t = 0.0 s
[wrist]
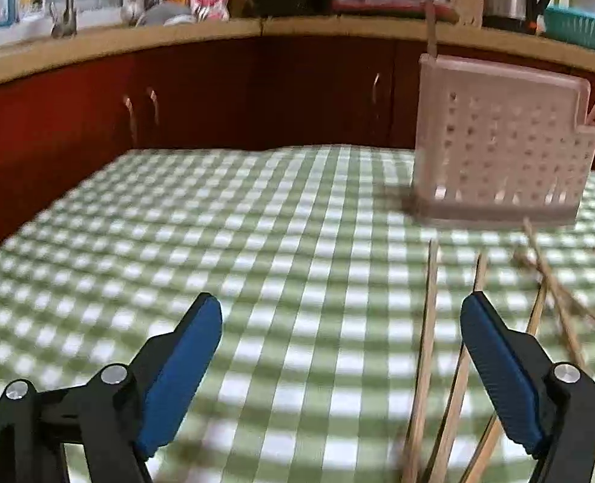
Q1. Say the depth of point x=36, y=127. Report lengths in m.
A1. 0.462 m.

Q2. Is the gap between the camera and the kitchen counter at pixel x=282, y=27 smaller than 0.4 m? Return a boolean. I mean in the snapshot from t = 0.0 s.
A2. False

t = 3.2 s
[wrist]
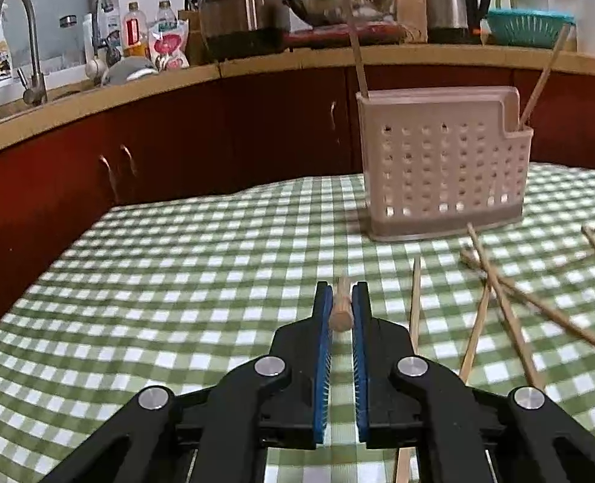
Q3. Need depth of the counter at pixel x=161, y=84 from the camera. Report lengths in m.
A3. 0.739 m.

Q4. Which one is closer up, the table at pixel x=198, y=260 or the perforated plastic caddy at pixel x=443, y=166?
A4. The perforated plastic caddy.

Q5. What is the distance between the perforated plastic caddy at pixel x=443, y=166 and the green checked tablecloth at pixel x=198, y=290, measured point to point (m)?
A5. 0.264 m.

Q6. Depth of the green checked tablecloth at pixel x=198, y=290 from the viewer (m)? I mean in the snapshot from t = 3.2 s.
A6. 0.347 m.

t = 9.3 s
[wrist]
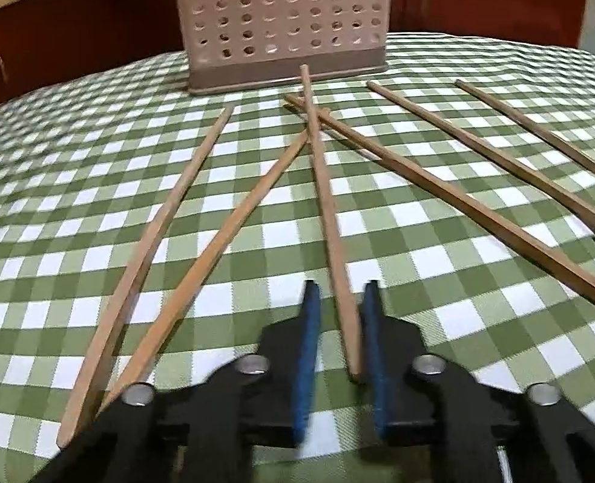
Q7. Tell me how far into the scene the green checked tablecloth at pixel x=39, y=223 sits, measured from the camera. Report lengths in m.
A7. 0.181 m.

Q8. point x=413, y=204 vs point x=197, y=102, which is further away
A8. Point x=197, y=102.

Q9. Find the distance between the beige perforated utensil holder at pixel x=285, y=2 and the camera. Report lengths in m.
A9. 0.251 m.

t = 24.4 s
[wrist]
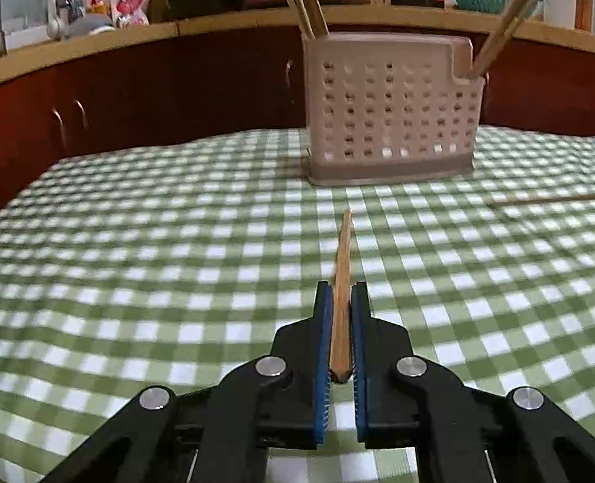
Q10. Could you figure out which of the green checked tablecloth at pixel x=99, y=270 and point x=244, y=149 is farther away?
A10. Point x=244, y=149.

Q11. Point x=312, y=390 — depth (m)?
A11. 0.076 m.

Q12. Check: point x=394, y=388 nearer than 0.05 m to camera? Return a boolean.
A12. False

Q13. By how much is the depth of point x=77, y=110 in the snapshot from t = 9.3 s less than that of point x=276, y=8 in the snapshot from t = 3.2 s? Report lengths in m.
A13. 0.669 m.

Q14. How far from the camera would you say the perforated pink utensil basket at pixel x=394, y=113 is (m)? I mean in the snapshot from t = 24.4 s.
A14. 0.329 m.

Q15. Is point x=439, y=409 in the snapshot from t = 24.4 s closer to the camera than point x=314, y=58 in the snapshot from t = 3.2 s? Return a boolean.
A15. True

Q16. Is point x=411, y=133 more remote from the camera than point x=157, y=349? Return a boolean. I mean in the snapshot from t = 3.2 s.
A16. True

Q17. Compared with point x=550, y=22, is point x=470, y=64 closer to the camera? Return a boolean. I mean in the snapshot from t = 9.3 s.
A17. True

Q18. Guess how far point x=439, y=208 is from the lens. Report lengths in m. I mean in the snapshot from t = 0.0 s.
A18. 0.316 m.

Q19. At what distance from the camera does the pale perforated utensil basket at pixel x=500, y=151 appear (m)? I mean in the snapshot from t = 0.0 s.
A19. 0.275 m.

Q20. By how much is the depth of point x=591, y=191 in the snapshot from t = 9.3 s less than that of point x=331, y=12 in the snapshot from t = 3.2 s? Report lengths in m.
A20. 0.711 m.

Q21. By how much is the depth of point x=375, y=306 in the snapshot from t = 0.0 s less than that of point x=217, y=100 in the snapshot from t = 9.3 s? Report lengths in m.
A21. 0.044 m.

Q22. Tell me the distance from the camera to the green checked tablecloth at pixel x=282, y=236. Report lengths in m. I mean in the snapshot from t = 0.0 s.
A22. 0.320 m.

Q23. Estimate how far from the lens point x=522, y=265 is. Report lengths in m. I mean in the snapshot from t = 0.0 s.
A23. 0.266 m.

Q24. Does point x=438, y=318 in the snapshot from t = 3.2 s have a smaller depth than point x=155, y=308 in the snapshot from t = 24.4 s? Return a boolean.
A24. False

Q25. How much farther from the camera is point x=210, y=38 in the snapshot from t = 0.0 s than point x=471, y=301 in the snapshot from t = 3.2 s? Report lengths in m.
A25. 0.426 m.

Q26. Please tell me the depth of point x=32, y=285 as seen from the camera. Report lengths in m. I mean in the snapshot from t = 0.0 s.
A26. 0.255 m.

